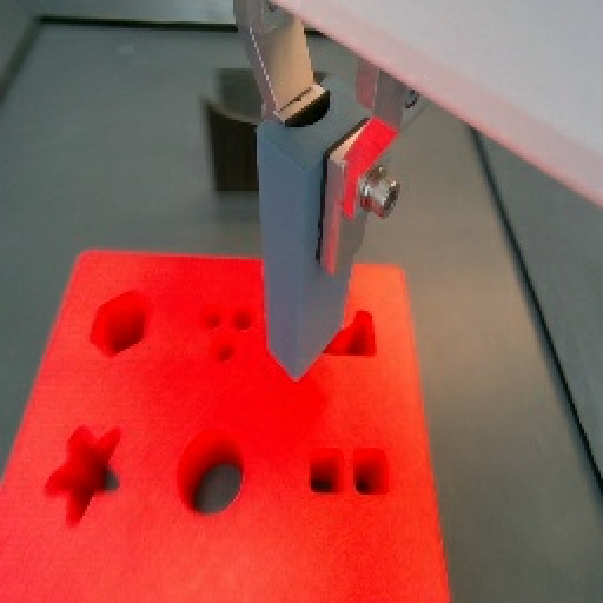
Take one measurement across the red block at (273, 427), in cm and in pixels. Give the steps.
Actual size ≈ 22.6 cm
Opposite edges: (22, 427), (425, 427)
Size in pixels = 425 - 22 = 403 px
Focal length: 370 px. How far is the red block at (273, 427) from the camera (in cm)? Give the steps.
Depth = focal length × actual size / size in pixels = 370 × 22.6 / 403 = 20.7 cm
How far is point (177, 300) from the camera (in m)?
0.24
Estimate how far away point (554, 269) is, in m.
0.31
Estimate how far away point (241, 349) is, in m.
0.23
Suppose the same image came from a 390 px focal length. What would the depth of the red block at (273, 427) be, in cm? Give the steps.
Depth = focal length × actual size / size in pixels = 390 × 22.6 / 403 = 21.9 cm
